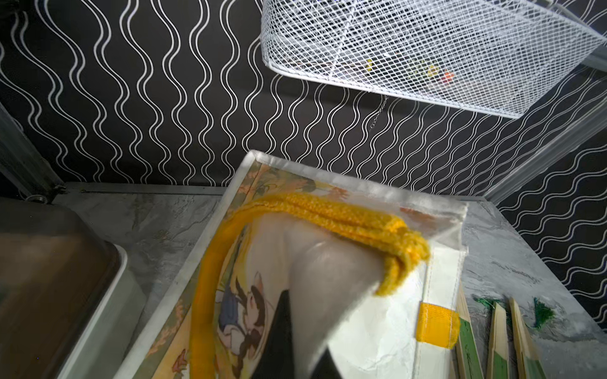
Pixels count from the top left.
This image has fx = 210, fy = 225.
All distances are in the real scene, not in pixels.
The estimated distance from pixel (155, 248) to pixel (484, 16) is 0.522 meters.
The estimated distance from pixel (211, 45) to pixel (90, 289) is 0.305 meters.
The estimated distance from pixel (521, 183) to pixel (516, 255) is 0.239 meters.
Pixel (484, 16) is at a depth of 0.206 meters.
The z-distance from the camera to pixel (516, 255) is 0.562 meters.
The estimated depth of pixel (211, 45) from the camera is 0.307 meters.
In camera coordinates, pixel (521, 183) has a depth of 0.663 meters.
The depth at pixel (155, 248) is 0.361 meters.
